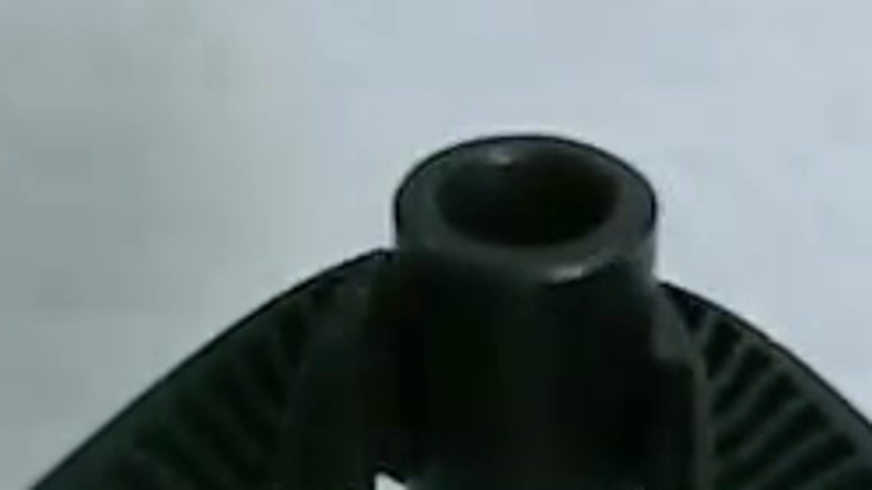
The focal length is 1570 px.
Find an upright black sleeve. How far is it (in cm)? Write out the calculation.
Pixel: (530, 425)
Endpoints: (389, 403), (696, 380)
Span in the image = √((696 − 389)² + (403 − 380)²) = 308 px
True span ≈ 2.6 cm
Depth = focal length × true span / span in the image = 1570 × 2.6 / 308 = 13.3 cm
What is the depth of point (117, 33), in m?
0.220
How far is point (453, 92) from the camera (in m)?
0.220
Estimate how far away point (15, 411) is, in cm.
21.2
